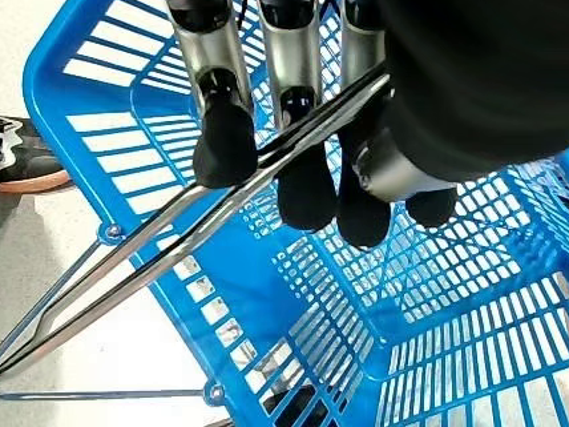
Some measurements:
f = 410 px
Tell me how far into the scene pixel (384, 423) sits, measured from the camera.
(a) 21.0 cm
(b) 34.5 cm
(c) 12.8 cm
b
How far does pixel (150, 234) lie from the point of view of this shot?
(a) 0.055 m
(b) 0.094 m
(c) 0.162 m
c
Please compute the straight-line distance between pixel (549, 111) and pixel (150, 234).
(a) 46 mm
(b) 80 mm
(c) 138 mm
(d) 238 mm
c
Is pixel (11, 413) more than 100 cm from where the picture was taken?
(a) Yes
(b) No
b
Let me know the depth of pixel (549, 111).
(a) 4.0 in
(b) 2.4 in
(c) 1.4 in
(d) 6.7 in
b
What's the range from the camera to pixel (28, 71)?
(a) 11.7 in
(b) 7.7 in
a
